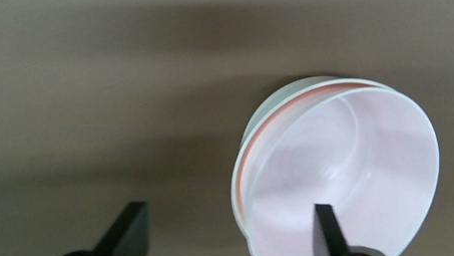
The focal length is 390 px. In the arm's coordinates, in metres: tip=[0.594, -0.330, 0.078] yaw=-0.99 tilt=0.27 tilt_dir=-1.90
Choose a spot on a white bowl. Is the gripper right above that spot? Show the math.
White bowl: pixel (284, 96)
Spot straight below the gripper: (214, 131)
Offset right in the picture ~ 0.039 m
Offset up in the picture ~ 0.028 m
Picture right, in the arm's axes = (cos(yaw), sin(yaw)) = (cos(-0.99), sin(-0.99)) = (0.549, -0.836)
Picture up, in the arm's axes = (-sin(yaw), cos(yaw)) = (0.836, 0.549)
Move = offset right * picture right + offset up * picture up = 0.039 * (0.549, -0.836) + 0.028 * (0.836, 0.549) = (0.045, -0.017) m
Target = tip + move = (0.594, -0.330) + (0.045, -0.017) = (0.639, -0.347) m
Distance to move = sqrt(0.045**2 + (-0.017)**2) = 0.048 m
Lined up (within 0.02 m)? 0.048 >= 0.02, so no
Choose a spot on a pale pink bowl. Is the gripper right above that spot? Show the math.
Pale pink bowl: pixel (352, 170)
Spot straight below the gripper: (214, 131)
Offset right in the picture ~ 0.089 m
Offset up in the picture ~ -0.032 m
Picture right, in the arm's axes = (cos(yaw), sin(yaw)) = (cos(-0.99), sin(-0.99)) = (0.549, -0.836)
Picture up, in the arm's axes = (-sin(yaw), cos(yaw)) = (0.836, 0.549)
Move = offset right * picture right + offset up * picture up = 0.089 * (0.549, -0.836) + (-0.032) * (0.836, 0.549) = (0.022, -0.092) m
Target = tip + move = (0.594, -0.330) + (0.022, -0.092) = (0.616, -0.422) m
Distance to move = sqrt(0.022**2 + (-0.092)**2) = 0.095 m
Lined up (within 0.02 m)? 0.095 >= 0.02, so no
